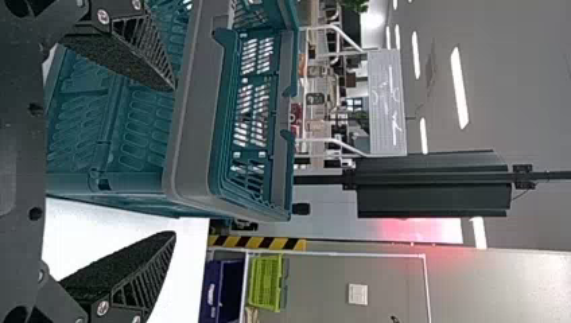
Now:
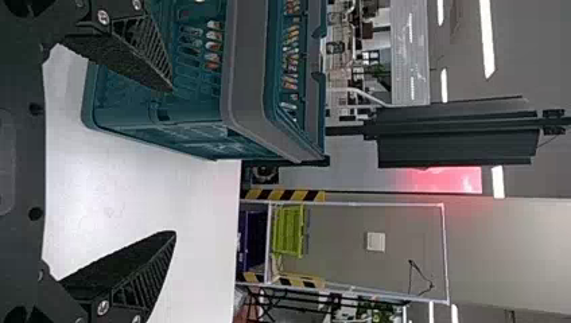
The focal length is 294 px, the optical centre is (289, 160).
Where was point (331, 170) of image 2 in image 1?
[312, 218]
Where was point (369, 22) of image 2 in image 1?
[352, 72]
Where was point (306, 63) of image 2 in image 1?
[275, 121]
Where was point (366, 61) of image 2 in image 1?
[351, 107]
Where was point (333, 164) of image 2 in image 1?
[313, 212]
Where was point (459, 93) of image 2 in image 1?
[437, 141]
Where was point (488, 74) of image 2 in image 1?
[462, 125]
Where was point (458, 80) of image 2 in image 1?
[435, 128]
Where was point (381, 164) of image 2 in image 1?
[361, 214]
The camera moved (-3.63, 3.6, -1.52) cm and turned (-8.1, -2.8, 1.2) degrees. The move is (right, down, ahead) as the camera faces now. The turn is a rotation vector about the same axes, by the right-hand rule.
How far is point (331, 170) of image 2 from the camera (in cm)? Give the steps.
Same point in image 1: (312, 218)
Lens distortion: small
Corrected for the turn = (312, 218) rotated by (8.1, 2.8, -1.2) degrees = (327, 175)
Parallax in y = 175 - 170 = 5 px, too small to triangulate
Depth by eye: about 227.5 cm
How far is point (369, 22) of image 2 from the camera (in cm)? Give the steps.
Same point in image 1: (352, 72)
Lens distortion: small
Corrected for the turn = (352, 72) rotated by (8.1, 2.8, -1.2) degrees = (369, 21)
Parallax in y = 21 - 22 = -1 px, too small to triangulate
Depth by eye: about 728.9 cm
